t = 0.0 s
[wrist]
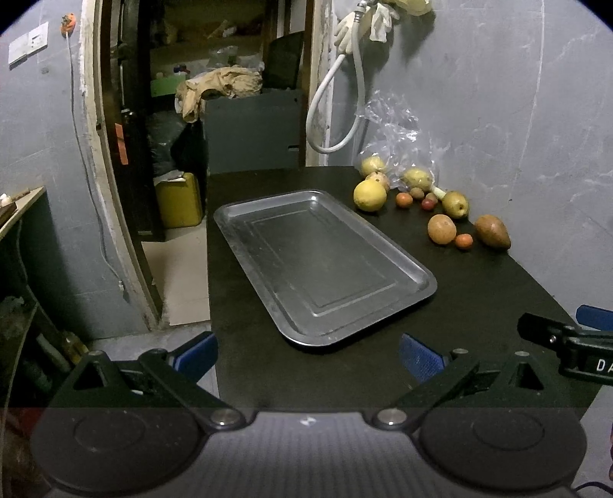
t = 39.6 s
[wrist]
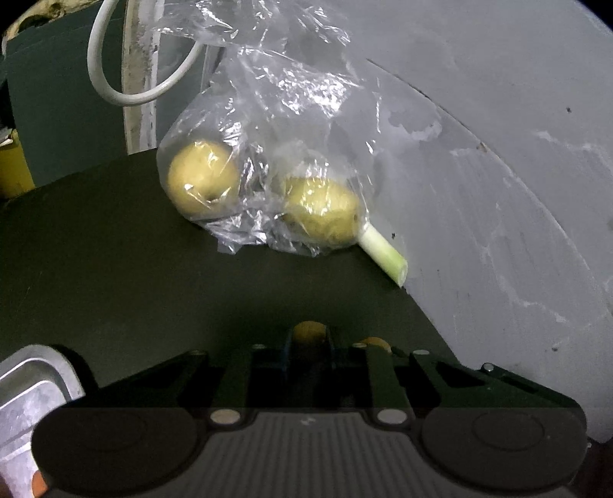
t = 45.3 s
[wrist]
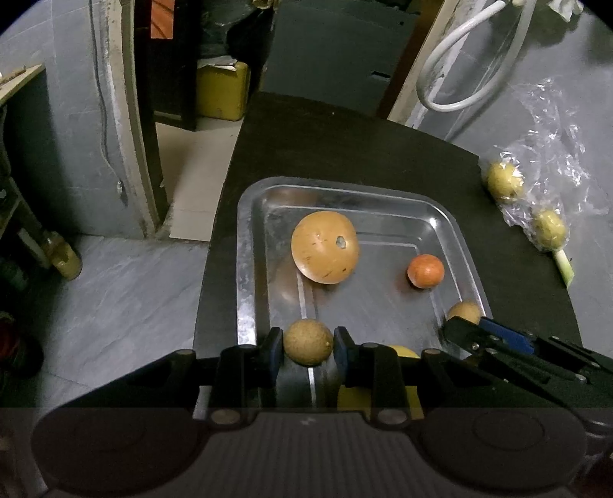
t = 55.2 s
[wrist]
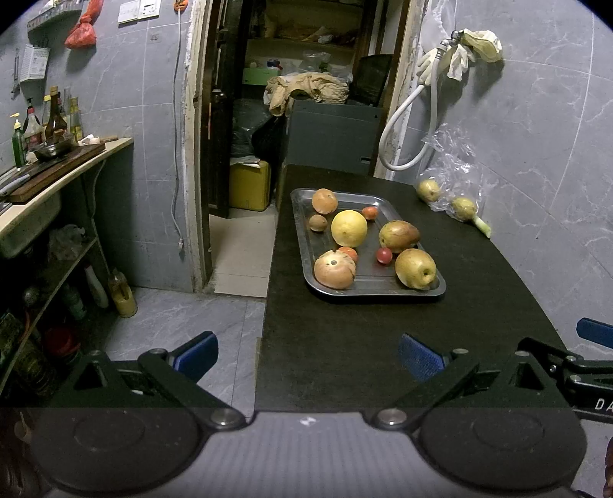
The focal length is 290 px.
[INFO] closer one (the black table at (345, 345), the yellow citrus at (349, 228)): The black table
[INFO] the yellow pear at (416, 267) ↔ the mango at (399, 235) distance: 0.085 meters
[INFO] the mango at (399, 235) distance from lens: 0.414 meters
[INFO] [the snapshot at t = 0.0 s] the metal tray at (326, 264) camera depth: 0.330 meters
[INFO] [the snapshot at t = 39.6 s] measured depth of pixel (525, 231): 0.149 meters
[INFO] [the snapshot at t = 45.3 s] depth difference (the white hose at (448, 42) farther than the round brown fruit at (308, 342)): 0.191 meters
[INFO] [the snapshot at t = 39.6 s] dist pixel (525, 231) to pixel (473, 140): 0.071 meters
